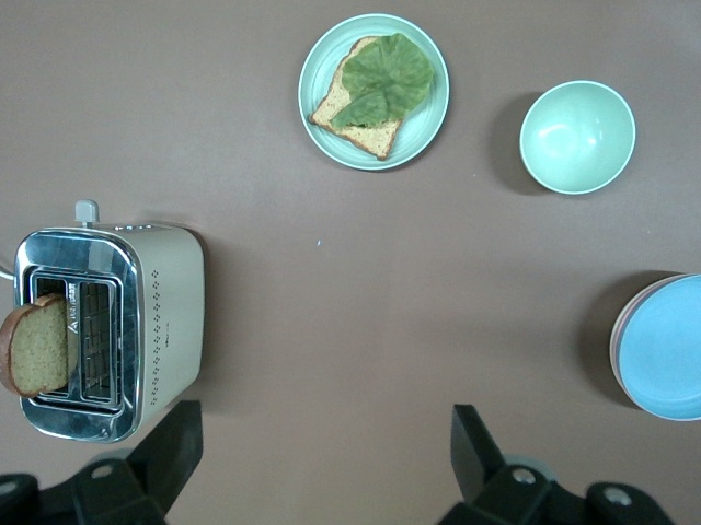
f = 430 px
Prompt: I want the one farther from the camera, point (600,305) or point (53,448).
Response: point (53,448)

Prompt: does point (299,286) sit further than 0.8 meters away from the lens
True or false?
Response: false

Prompt: Of point (578,45) and point (322,420), which one is farther from the camera?
Response: point (322,420)

Prompt: How far is point (431,256) from me, looking through this camera in metres?
Response: 0.599

Prompt: Point (299,286) to point (578,45), how far in metres?
Response: 0.494

